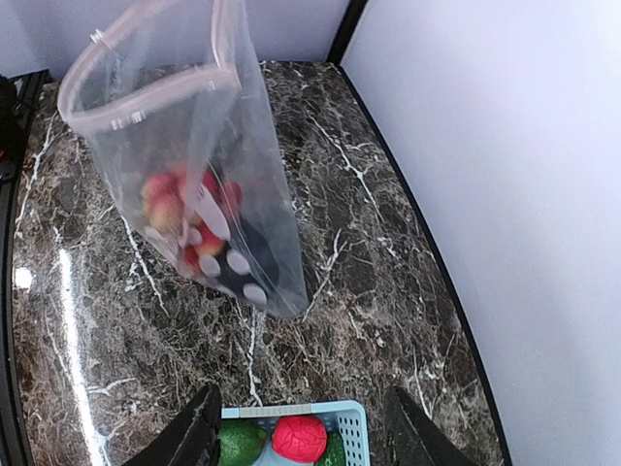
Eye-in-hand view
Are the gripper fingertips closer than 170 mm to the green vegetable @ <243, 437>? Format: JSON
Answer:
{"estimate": false}
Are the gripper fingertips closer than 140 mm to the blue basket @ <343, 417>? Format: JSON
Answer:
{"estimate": false}
